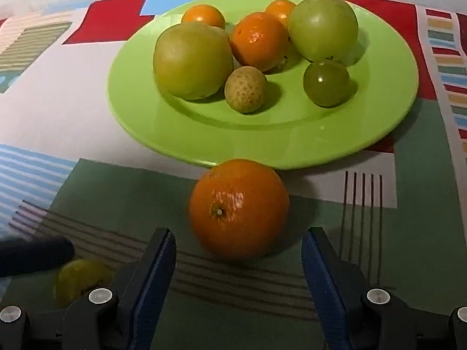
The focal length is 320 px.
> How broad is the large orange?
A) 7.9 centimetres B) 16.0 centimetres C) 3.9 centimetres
C
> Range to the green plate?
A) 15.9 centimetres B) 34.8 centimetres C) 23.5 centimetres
A
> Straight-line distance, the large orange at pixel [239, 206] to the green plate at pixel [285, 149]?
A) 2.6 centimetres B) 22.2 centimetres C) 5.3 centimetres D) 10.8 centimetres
C
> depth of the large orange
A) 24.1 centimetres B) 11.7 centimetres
B
